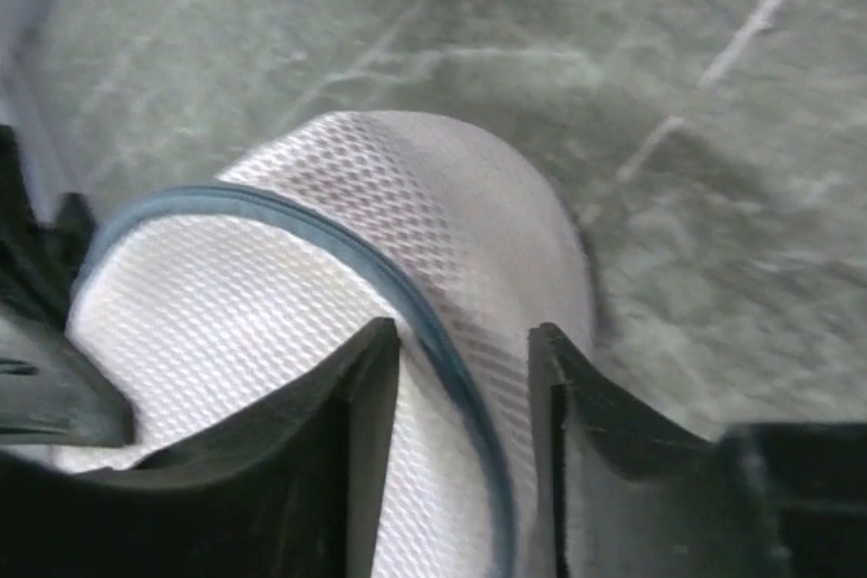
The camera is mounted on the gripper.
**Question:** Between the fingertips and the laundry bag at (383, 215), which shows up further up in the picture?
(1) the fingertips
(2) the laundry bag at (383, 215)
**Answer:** (2)

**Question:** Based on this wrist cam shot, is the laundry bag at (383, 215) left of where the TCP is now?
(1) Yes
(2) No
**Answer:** (1)

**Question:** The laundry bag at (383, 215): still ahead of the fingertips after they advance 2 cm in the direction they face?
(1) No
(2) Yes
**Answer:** (2)

